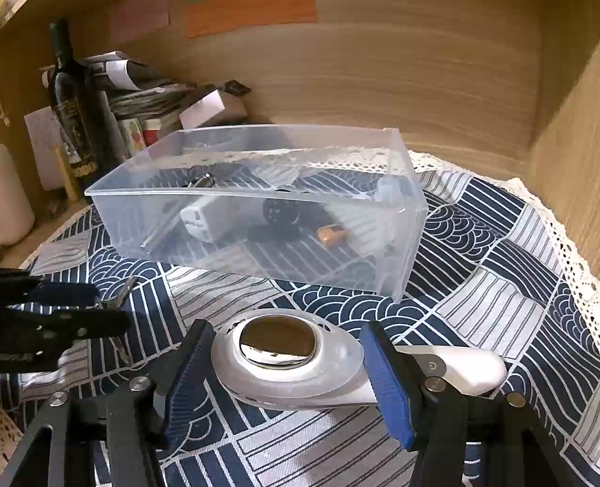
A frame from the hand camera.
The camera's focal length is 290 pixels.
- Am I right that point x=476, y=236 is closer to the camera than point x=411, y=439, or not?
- No
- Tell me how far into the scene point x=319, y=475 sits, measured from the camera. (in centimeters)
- 10.4 cm
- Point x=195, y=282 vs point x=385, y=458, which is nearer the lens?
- Point x=385, y=458
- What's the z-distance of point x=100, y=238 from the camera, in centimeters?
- 26.1 cm
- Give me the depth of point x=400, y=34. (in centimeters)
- 28.9 cm
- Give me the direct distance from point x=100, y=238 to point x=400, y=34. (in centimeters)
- 43.3 cm
